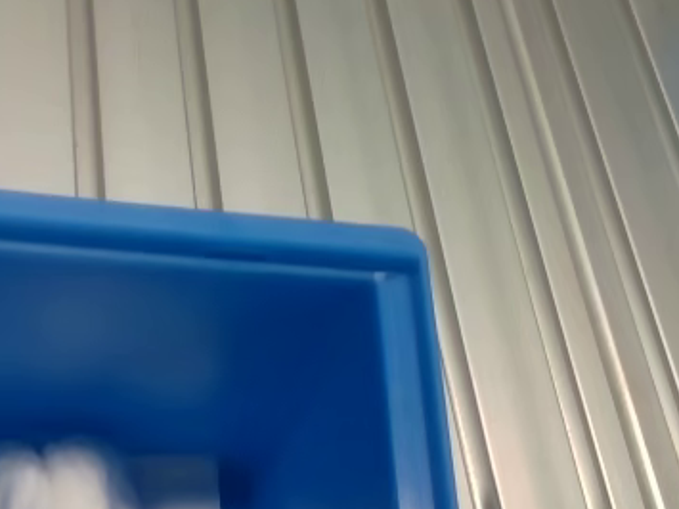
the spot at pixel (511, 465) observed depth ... 38.7 cm.
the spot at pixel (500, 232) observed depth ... 43.3 cm.
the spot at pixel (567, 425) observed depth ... 40.1 cm.
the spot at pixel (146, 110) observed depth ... 40.9 cm.
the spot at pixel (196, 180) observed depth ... 40.2 cm.
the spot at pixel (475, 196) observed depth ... 43.8 cm.
